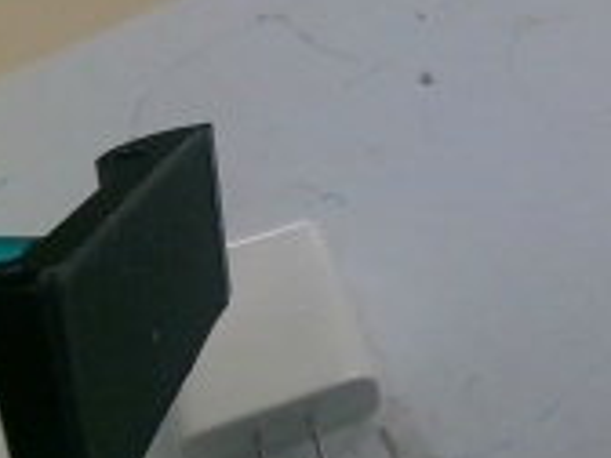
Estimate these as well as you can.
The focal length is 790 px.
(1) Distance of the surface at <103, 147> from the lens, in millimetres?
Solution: 272 mm
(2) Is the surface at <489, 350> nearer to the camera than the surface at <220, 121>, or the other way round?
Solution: the surface at <489, 350>
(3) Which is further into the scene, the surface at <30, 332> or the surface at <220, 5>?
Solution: the surface at <220, 5>
